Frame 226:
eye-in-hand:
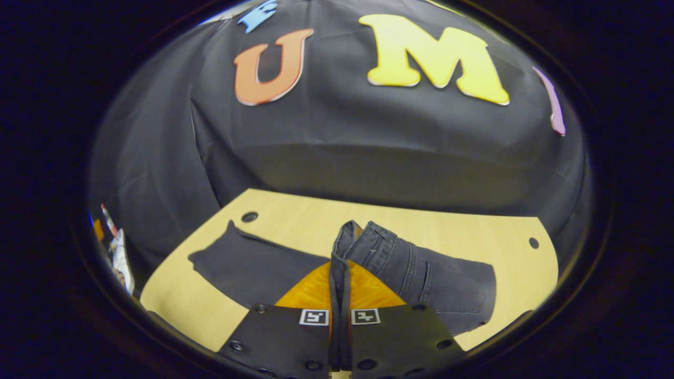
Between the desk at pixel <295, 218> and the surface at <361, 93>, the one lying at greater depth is the desk at pixel <295, 218>.
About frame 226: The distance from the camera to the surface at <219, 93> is 0.337 m.
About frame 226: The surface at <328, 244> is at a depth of 0.339 m.
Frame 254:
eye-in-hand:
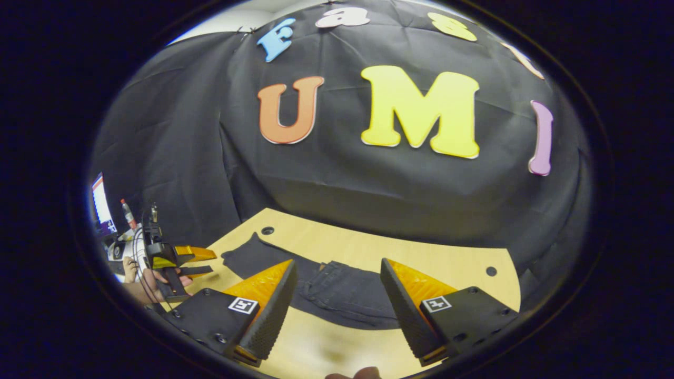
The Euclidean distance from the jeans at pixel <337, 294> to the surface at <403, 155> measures 0.451 m.
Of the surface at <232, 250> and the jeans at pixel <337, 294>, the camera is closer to the jeans at pixel <337, 294>.
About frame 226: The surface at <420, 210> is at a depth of 0.436 m.
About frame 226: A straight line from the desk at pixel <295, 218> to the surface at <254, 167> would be 0.239 m long.
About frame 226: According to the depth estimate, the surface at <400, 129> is 0.328 m from the camera.
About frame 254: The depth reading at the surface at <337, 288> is 0.350 m.
